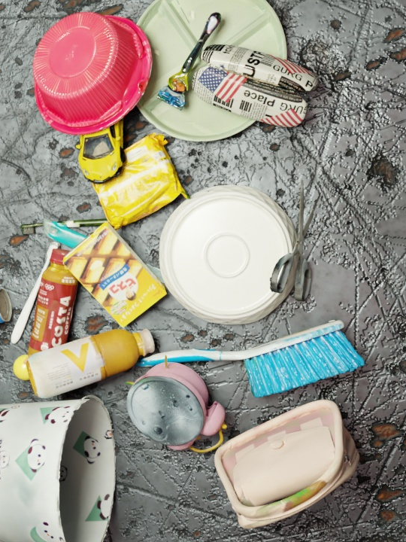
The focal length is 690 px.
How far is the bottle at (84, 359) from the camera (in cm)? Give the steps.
Edge pixels: (18, 377), (153, 336)
Physical size across the view ≈ 20.9 cm
Size in the image = sqrt((153 - 18)^2 + (377 - 336)^2) = 141 px
Depth = focal length * physical size / size in the image = 690 * 20.9 / 141 = 102.3 cm
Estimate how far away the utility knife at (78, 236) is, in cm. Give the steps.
Edge pixels: (42, 225), (159, 272)
Physical size across the view ≈ 19.3 cm
Size in the image = sqrt((159 - 42)^2 + (272 - 225)^2) = 126 px
Depth = focal length * physical size / size in the image = 690 * 19.3 / 126 = 105.7 cm
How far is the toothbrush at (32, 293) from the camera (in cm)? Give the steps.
Edge pixels: (54, 242), (12, 344)
Physical size across the view ≈ 17.4 cm
Size in the image = sqrt((54 - 12)^2 + (344 - 242)^2) = 110 px
Depth = focal length * physical size / size in the image = 690 * 17.4 / 110 = 109.1 cm
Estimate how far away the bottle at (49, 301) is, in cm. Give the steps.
Edge pixels: (65, 249), (47, 349)
Physical size across the view ≈ 15.5 cm
Size in the image = sqrt((65 - 47)^2 + (349 - 249)^2) = 102 px
Depth = focal length * physical size / size in the image = 690 * 15.5 / 102 = 104.9 cm
